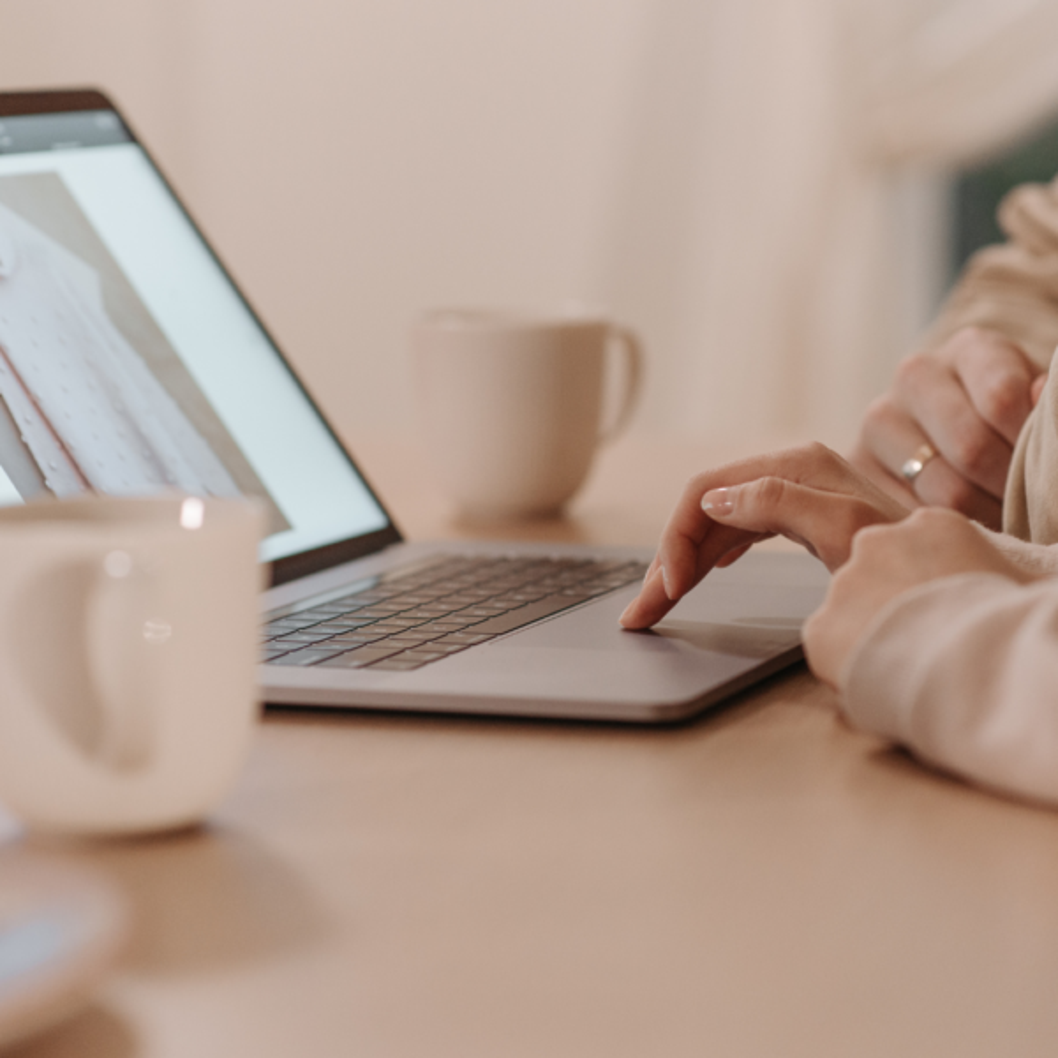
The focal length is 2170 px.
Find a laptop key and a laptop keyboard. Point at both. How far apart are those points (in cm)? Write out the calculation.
Laptop key: pixel (529, 614), depth ≈ 88.6 cm
Laptop keyboard: pixel (438, 609), depth ≈ 90.3 cm
Difference in the image plane ≈ 3.8 cm
Depth difference = 90.3 - 88.6 = 1.7 cm
Total distance = sqrt(difference in the image plane^2 + depth difference^2) = sqrt(3.8^2 + 1.7^2) = 4.2 cm
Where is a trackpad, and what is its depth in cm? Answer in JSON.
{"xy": [662, 635], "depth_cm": 84.4}
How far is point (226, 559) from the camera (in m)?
0.642
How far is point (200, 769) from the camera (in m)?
0.654
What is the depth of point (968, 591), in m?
0.717
